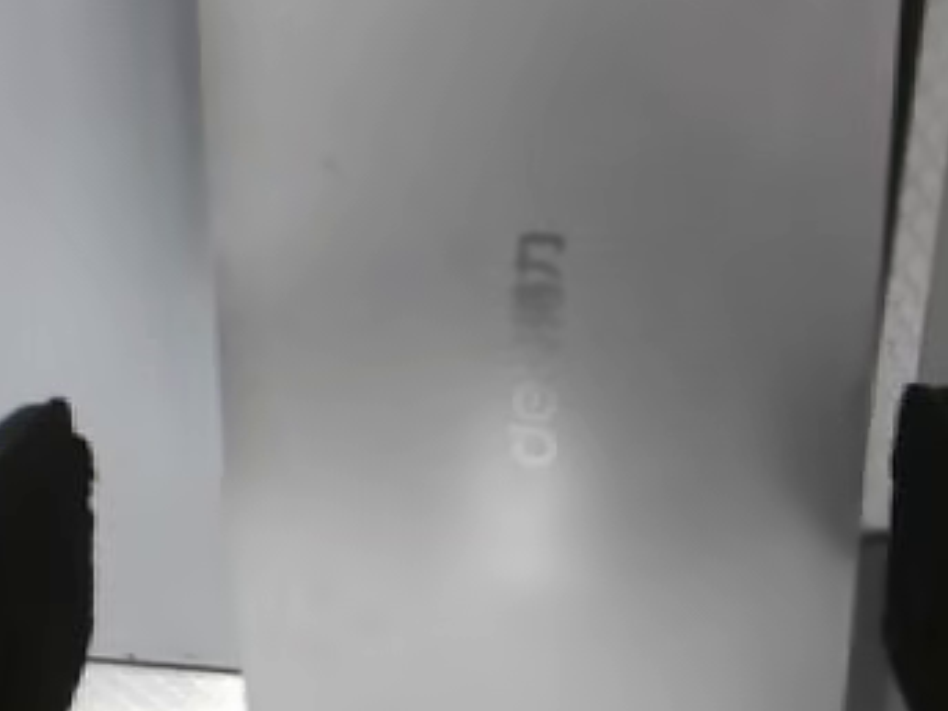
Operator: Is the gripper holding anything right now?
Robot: No, the dark fingers at the sides are apart and don't appear to be gripping anything.
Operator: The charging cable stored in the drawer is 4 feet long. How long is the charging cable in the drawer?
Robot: 4 feet
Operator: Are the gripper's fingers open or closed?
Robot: Wide open
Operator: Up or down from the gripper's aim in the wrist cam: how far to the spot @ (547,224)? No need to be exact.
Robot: 2 centimetres up
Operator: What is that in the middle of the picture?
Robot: It is a smooth, silvery-grey panel or flat-faced object with sideways lettering on it.
